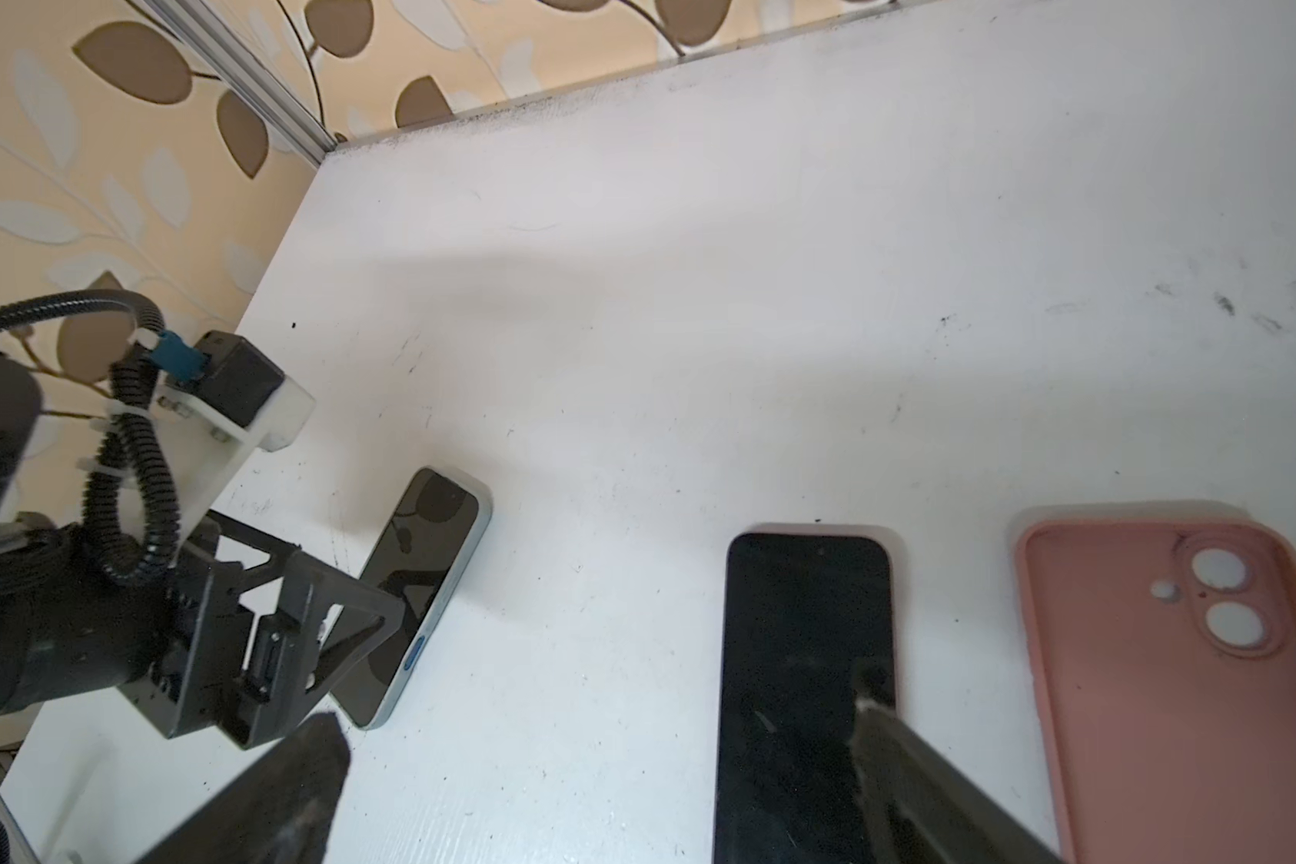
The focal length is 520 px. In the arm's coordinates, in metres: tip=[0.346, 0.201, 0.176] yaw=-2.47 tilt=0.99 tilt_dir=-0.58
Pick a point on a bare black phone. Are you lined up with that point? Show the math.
Bare black phone: pixel (802, 679)
Where the gripper would land if lowered straight down: (750, 736)
Gap right in the picture: about 0.025 m
Gap up in the picture: about 0.021 m
Picture right, in the arm's axes = (cos(yaw), sin(yaw)) = (cos(-2.47), sin(-2.47)) = (-0.783, -0.622)
Picture up, in the arm's axes = (-sin(yaw), cos(yaw)) = (0.622, -0.783)
Move = gap right * picture right + gap up * picture up = 0.025 * (-0.783, -0.622) + 0.021 * (0.622, -0.783) = (-0.007, -0.032) m
Target = tip + move = (0.346, 0.201) + (-0.007, -0.032) = (0.339, 0.169) m
Distance to move = sqrt((-0.007)^2 + (-0.032)^2) = 0.033 m
Lined up (within 0.02 m)? 0.033 >= 0.02, so no
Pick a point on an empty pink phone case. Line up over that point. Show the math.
Empty pink phone case: pixel (1161, 720)
Where the gripper would land if lowered straight down: (750, 736)
Gap right in the picture: about 0.138 m
Gap up in the picture: about 0.007 m
Picture right, in the arm's axes = (cos(yaw), sin(yaw)) = (cos(-2.47), sin(-2.47)) = (-0.783, -0.622)
Picture up, in the arm's axes = (-sin(yaw), cos(yaw)) = (0.622, -0.783)
Move = gap right * picture right + gap up * picture up = 0.138 * (-0.783, -0.622) + 0.007 * (0.622, -0.783) = (-0.104, -0.091) m
Target = tip + move = (0.346, 0.201) + (-0.104, -0.091) = (0.242, 0.110) m
Distance to move = sqrt((-0.104)^2 + (-0.091)^2) = 0.138 m
Already lined up (within 0.02 m)? 0.138 >= 0.02, so no
